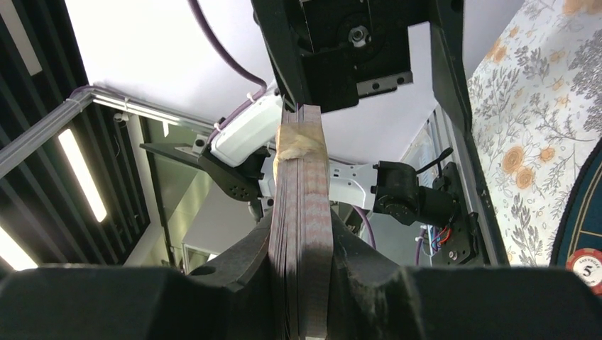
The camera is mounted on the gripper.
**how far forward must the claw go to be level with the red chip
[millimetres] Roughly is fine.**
30

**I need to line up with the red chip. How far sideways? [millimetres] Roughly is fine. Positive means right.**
247

